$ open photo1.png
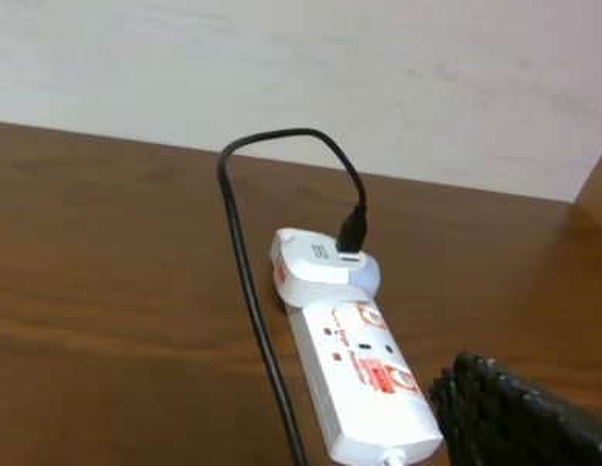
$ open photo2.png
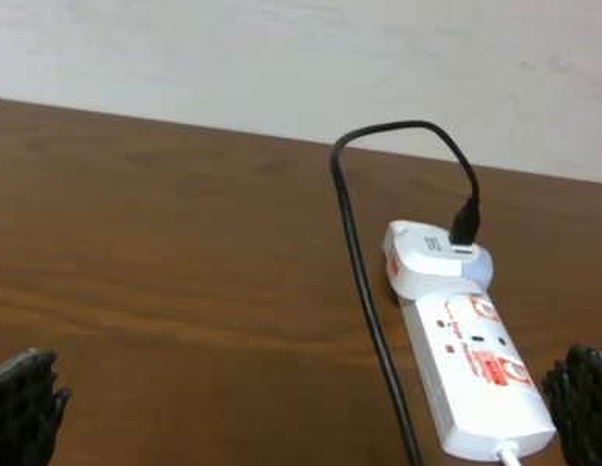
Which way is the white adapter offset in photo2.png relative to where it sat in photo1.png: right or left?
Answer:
right
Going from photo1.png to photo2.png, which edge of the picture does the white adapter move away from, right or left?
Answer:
left
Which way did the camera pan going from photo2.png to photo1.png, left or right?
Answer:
right
